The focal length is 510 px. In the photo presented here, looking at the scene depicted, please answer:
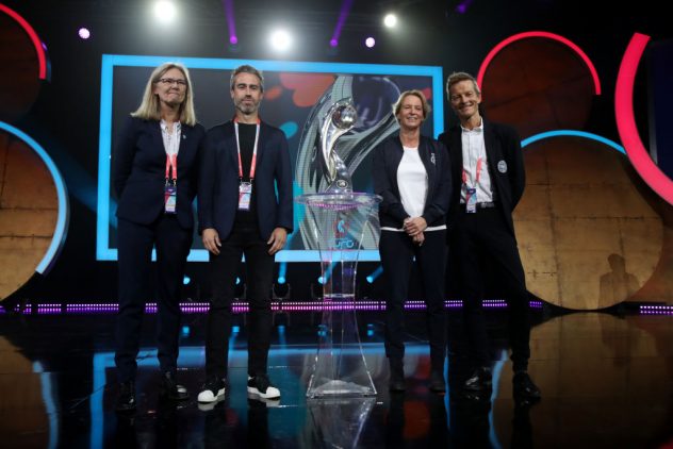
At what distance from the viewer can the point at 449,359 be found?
135 inches

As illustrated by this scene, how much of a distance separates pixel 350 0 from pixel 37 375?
526 cm

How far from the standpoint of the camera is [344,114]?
8.12 ft

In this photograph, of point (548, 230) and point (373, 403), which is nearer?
point (373, 403)

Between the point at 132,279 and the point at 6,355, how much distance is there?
192 cm

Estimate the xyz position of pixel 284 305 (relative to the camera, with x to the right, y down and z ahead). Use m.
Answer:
(-0.63, 1.00, 6.29)

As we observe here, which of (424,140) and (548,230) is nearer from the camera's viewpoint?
(424,140)

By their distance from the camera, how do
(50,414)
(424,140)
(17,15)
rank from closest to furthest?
(50,414)
(424,140)
(17,15)

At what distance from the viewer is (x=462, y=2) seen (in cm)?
638

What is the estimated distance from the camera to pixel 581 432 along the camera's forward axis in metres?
1.85

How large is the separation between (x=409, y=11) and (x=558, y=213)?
3.19 meters

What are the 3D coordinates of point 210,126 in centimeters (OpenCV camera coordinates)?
(-156, -122, 633)

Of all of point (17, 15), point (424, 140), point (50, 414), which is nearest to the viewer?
point (50, 414)

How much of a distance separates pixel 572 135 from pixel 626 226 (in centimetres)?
134

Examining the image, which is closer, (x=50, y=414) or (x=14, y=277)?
(x=50, y=414)

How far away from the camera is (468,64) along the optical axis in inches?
266

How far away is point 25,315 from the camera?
19.4ft

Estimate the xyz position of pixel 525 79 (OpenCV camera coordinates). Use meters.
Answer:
(2.44, -1.88, 6.61)

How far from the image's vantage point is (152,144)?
7.55ft

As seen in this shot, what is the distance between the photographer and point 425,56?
676 centimetres

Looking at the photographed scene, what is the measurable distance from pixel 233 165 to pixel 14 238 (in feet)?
16.7

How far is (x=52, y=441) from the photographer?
1772 mm

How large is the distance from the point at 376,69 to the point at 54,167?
411 cm
